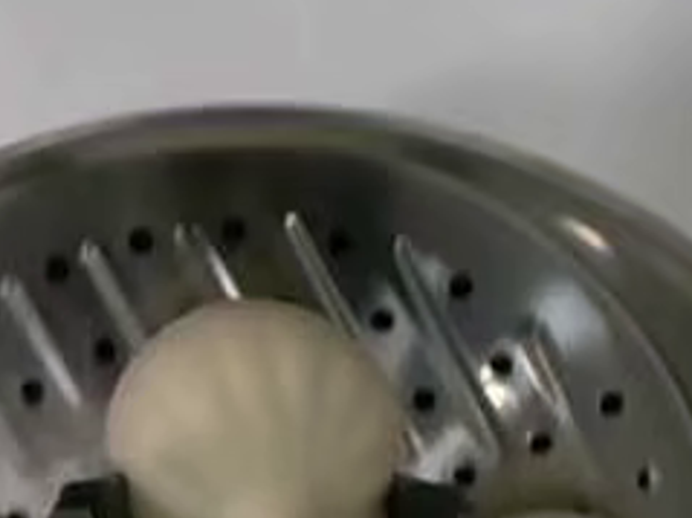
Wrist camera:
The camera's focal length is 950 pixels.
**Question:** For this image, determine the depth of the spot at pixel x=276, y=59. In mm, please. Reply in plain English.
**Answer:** 390 mm.

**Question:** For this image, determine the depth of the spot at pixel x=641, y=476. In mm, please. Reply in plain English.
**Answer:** 277 mm.

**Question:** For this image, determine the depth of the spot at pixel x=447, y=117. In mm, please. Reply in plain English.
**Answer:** 407 mm.

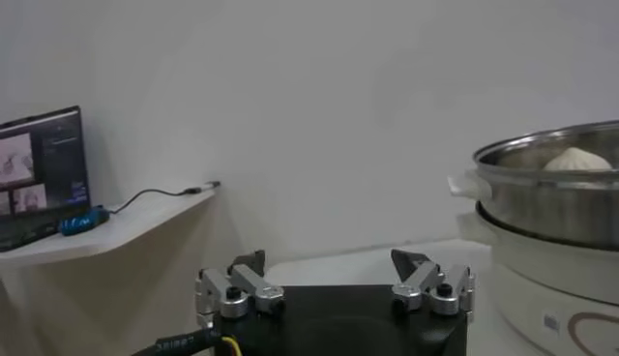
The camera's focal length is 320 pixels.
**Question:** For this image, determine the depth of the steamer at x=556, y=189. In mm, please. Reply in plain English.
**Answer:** 293 mm.

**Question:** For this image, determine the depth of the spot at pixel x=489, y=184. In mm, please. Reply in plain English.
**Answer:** 376 mm.

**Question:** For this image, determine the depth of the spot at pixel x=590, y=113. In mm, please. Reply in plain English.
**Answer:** 604 mm.

